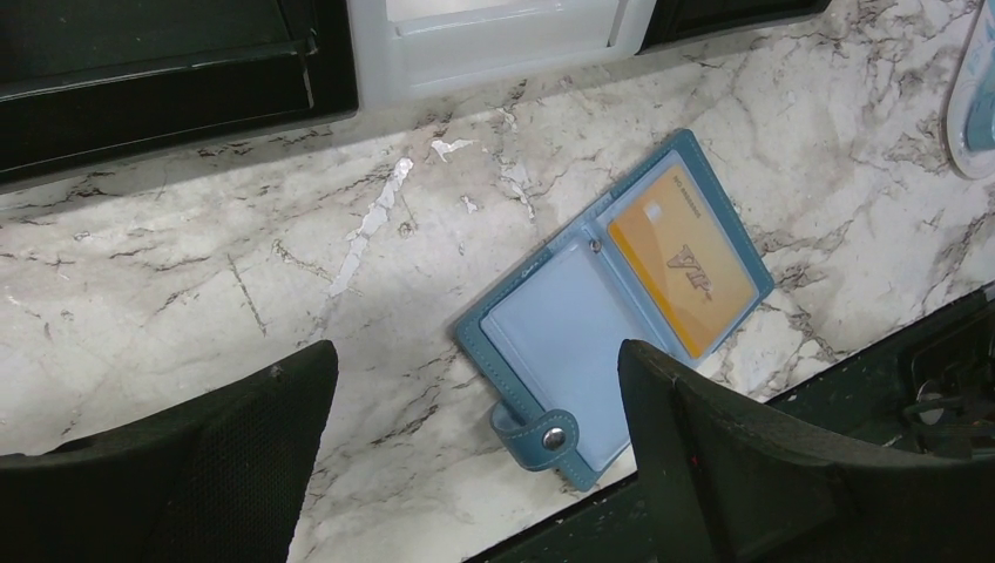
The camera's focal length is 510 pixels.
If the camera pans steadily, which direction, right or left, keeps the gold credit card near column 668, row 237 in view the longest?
Right.
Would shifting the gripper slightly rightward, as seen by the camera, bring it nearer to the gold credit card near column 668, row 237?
Yes.
